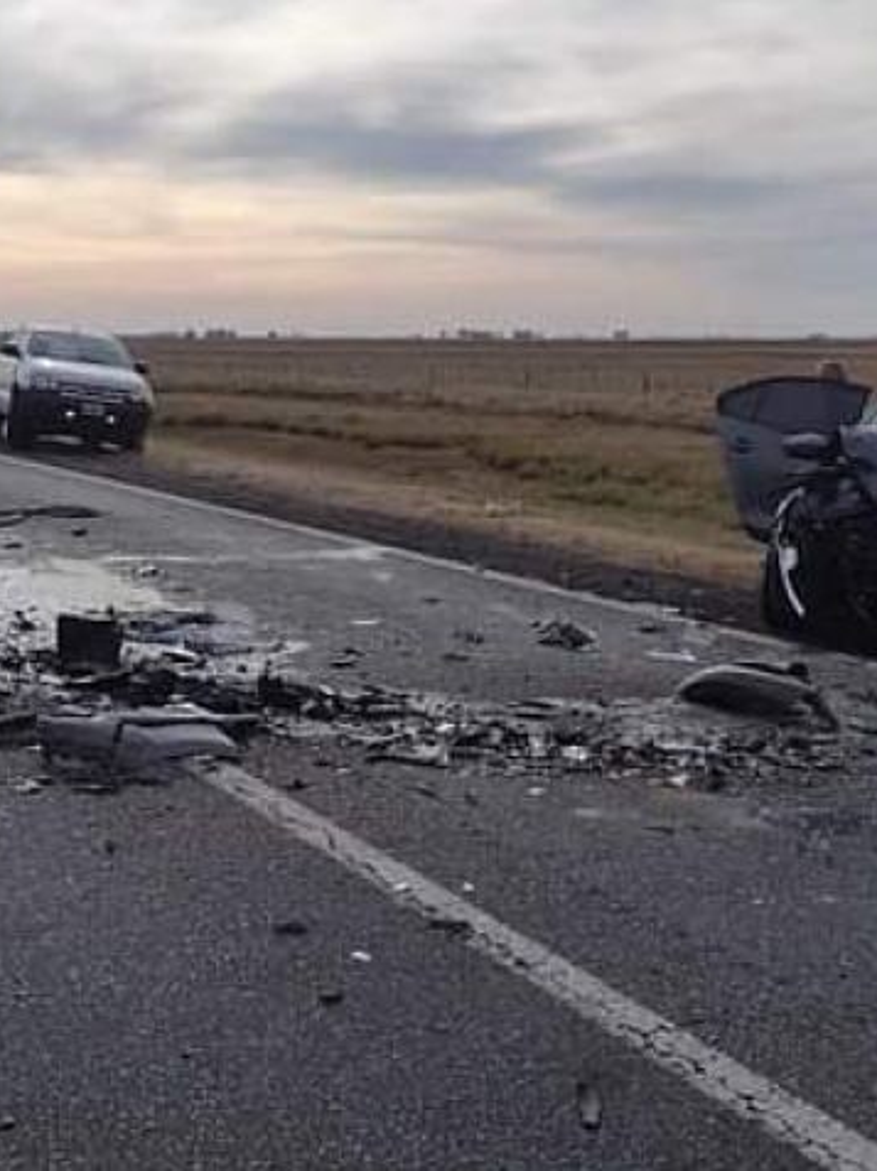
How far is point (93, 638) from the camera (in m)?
9.34
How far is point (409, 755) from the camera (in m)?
7.64
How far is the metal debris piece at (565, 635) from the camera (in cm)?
1081.6
